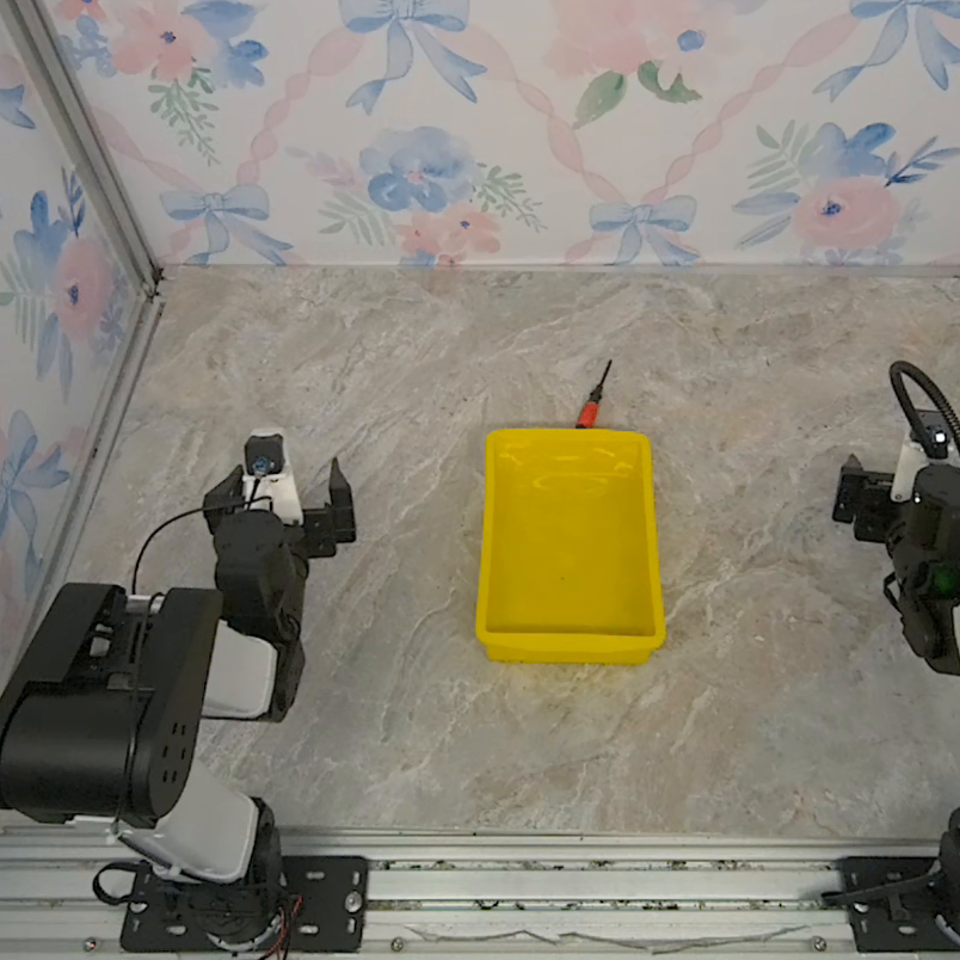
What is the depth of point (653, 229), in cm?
121.6
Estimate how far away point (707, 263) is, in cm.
125.8
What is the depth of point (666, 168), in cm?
113.9
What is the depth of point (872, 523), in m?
0.877
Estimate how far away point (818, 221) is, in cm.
119.6
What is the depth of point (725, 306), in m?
1.189
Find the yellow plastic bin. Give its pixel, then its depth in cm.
(570, 562), 95.5 cm
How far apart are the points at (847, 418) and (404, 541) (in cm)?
54.8
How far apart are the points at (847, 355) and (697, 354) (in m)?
0.189
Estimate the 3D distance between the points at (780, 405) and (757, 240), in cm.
26.1
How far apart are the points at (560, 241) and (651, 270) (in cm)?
13.4
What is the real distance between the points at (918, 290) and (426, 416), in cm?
68.5
